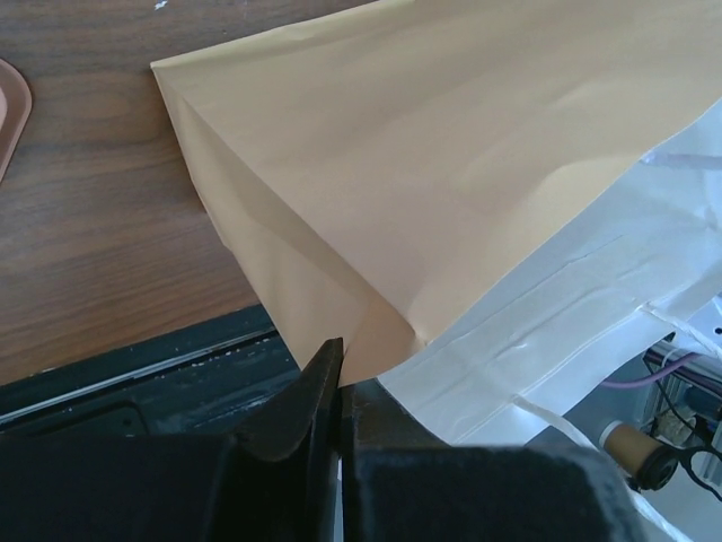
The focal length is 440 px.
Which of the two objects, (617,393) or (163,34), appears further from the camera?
(617,393)

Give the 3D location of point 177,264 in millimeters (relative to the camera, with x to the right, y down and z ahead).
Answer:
(-148, -8, 341)

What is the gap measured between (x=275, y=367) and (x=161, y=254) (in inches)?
5.96

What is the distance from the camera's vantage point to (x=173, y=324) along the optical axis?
1.172 feet

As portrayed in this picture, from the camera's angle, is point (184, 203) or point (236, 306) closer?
point (184, 203)

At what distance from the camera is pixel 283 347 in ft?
1.366

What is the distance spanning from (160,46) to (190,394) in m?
0.269

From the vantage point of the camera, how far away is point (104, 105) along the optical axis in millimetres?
280

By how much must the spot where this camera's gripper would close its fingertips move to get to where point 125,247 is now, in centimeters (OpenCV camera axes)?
(-16.9, -4.4, 17.0)

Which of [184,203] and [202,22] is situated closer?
[202,22]

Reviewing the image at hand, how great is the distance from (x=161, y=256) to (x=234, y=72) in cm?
14.6

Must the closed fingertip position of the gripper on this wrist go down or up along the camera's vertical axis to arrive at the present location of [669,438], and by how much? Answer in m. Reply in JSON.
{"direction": "down", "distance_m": 0.325}

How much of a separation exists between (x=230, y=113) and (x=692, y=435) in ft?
3.732

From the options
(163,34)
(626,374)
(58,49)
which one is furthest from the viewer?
(626,374)

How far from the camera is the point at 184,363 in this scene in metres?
0.375

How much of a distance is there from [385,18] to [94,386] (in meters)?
0.362

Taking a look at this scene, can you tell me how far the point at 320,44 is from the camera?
0.302m

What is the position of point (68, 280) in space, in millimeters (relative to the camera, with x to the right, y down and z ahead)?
(-213, 4, 309)

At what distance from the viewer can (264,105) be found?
9.11 inches

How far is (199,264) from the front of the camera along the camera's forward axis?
1.145 ft

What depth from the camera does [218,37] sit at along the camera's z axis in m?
0.296

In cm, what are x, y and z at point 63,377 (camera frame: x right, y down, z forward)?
(-23.3, 7.9, 33.3)

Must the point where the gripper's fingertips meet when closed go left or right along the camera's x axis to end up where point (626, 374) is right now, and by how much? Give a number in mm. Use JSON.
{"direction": "right", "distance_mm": 460}

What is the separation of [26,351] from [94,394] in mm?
60

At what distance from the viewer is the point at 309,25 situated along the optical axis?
0.314 meters

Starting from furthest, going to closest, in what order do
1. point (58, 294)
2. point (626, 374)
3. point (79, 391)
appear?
point (626, 374)
point (79, 391)
point (58, 294)

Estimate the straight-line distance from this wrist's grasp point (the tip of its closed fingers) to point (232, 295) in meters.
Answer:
0.249
